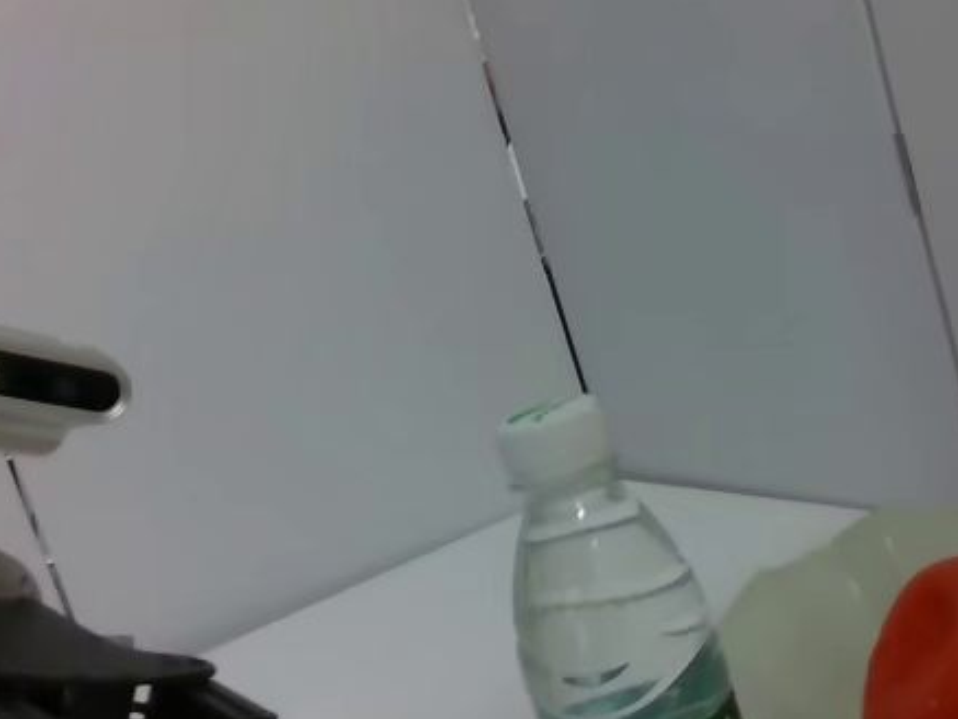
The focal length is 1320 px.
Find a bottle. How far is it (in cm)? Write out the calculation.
Pixel: (636, 695)
Edges: (528, 696), (717, 639)
Apparent size = √((717 − 528)² + (696 − 639)²) = 197 px
Physical size ≈ 5.9 cm
Distance from the camera = focal length × physical size ÷ apparent size = 1320 × 5.9 ÷ 197 = 39.5 cm
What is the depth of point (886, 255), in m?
0.689
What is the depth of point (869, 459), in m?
0.762
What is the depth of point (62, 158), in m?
0.860
